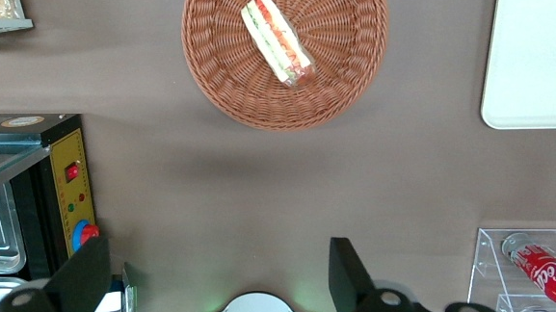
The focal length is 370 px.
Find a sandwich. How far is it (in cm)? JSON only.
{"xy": [277, 39], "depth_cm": 49.5}
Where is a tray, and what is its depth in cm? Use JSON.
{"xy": [527, 41], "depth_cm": 56.6}
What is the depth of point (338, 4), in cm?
55.6
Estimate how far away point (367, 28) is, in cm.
54.2
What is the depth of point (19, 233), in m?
0.581
